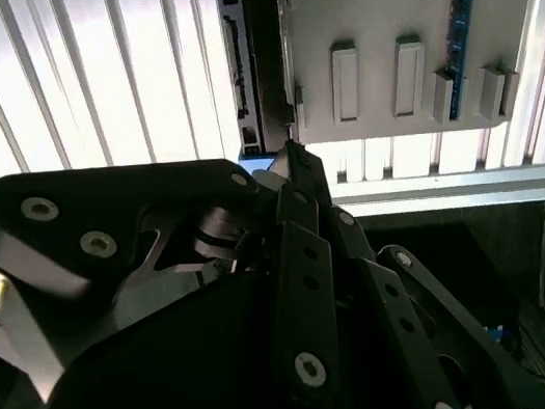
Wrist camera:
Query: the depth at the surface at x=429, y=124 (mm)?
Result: It's 323 millimetres away.
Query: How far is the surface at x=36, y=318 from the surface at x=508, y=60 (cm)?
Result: Somewhere around 33.4 centimetres.
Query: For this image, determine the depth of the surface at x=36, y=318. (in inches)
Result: The surface at x=36, y=318 sits about 2.7 inches away.
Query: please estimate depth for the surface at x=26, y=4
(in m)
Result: 0.289 metres, roughly.
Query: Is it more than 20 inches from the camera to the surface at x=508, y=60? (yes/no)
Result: no
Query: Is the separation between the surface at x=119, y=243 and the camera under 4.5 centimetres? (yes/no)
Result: no
